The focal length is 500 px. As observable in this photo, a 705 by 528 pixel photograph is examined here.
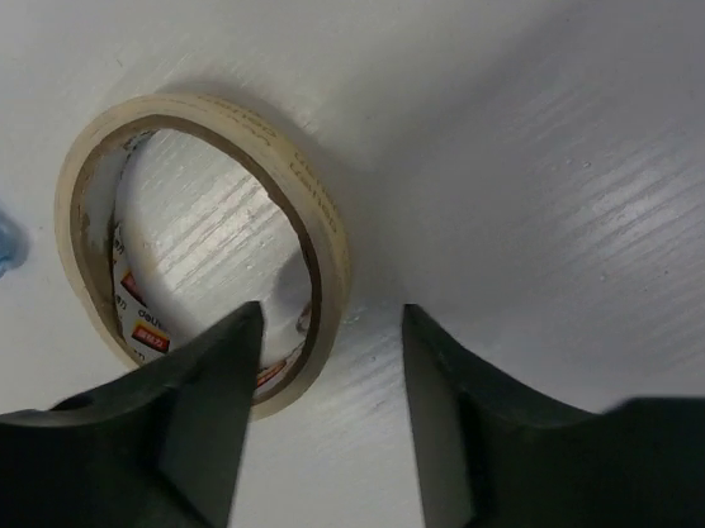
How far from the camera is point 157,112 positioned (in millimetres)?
131

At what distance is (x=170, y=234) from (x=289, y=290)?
1.64 inches

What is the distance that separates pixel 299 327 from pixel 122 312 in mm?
58

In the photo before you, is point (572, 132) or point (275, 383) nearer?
point (572, 132)

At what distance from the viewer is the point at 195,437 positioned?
0.290 feet

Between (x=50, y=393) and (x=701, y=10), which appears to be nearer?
(x=701, y=10)

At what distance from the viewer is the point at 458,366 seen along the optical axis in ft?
0.312

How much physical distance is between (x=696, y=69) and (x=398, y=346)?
0.108 m

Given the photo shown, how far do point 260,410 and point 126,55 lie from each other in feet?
0.371

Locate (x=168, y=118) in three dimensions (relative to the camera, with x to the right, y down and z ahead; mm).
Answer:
(-49, -39, 131)

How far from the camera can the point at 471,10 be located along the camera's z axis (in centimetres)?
12.2

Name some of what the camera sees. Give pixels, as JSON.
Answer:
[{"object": "beige tape ring", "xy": [321, 224]}]

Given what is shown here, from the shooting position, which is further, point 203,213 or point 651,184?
point 203,213

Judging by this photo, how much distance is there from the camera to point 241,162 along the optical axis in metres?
0.132

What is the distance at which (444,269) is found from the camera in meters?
0.147

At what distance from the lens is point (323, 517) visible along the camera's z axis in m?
0.188

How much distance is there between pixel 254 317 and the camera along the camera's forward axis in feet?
0.450

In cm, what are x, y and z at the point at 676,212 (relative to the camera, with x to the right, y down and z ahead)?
(8.6, -1.4, 13.2)
